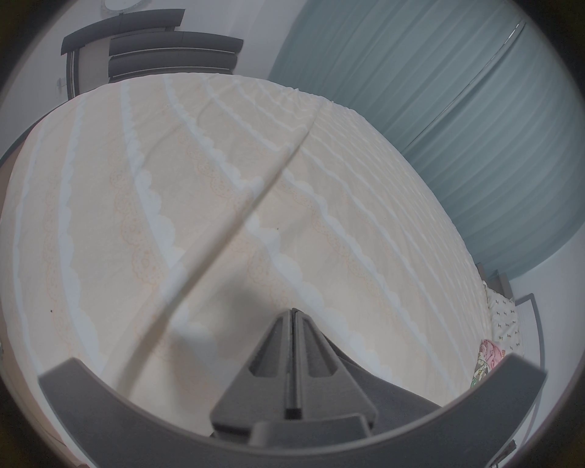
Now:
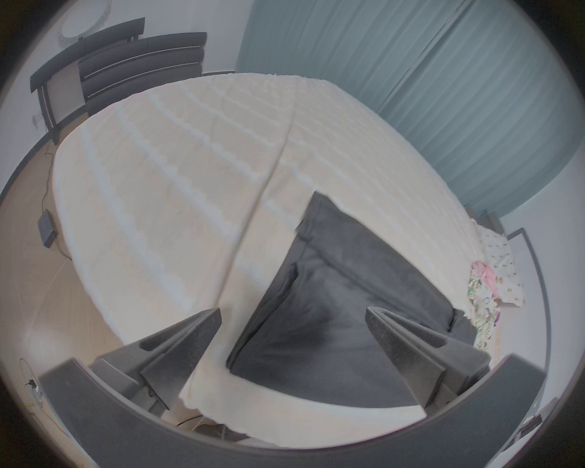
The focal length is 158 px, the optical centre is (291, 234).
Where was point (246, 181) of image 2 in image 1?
[156, 271]
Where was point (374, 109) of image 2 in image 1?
[399, 149]
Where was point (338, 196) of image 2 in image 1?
[346, 305]
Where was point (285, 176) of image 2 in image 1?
[245, 263]
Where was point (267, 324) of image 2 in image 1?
out of view
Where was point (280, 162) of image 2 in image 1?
[246, 226]
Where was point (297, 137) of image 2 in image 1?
[299, 174]
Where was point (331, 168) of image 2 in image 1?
[344, 239]
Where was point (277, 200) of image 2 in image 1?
[209, 326]
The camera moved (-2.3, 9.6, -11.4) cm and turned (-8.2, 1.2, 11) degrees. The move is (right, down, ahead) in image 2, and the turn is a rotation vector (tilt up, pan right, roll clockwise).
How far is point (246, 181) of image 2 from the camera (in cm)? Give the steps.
Match in image 1: (156, 271)
Lens distortion: too large to triangulate
Depth ~ 19.5 cm
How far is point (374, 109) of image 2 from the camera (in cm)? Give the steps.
Match in image 1: (399, 149)
Lens distortion: too large to triangulate
Depth ~ 104.1 cm
